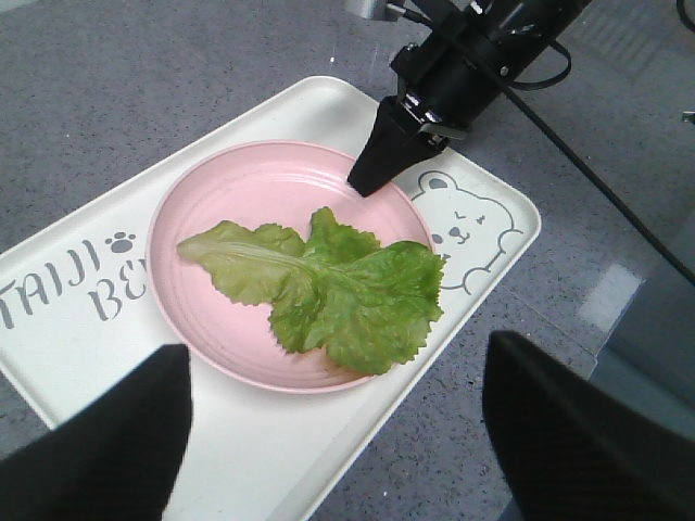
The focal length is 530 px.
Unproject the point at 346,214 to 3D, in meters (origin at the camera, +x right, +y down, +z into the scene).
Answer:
(0.009, -0.020, 0.441)

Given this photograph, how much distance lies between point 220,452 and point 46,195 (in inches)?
9.73

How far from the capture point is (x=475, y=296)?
1.346ft

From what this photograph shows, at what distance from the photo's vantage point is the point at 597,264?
45.0 cm

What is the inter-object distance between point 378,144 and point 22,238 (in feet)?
0.885

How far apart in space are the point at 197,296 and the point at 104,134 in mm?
192

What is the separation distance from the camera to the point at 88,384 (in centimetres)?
33.6

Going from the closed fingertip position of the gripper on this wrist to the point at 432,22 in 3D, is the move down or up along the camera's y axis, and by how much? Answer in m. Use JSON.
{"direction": "up", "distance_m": 0.172}

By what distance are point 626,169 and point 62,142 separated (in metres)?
0.519

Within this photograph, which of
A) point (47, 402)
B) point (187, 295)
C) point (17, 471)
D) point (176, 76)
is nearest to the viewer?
point (17, 471)

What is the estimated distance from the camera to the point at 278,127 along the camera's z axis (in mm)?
496

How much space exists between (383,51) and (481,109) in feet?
0.833

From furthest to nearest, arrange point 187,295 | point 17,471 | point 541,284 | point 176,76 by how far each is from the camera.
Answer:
1. point 176,76
2. point 541,284
3. point 187,295
4. point 17,471

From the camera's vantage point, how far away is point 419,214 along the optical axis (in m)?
0.417

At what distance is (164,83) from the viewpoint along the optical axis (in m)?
0.524

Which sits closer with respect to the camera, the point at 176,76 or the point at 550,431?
the point at 550,431

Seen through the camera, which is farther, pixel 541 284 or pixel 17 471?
pixel 541 284

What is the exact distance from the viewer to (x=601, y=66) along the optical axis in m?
0.637

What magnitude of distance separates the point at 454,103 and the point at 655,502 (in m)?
0.332

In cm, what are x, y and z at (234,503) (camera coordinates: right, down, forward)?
(-5.7, 14.9, 30.6)

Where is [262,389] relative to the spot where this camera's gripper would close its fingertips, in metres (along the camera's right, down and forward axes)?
(-0.047, 0.066, 0.222)

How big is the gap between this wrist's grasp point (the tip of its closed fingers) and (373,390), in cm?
24.7

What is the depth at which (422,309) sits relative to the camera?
1.151 ft

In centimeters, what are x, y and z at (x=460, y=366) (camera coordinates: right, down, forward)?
(8.8, 9.0, 37.8)

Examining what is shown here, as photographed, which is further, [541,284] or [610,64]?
[610,64]

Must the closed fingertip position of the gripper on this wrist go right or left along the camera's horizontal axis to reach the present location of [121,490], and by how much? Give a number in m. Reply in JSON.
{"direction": "left", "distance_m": 0.033}

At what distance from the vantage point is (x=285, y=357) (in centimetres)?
36.0
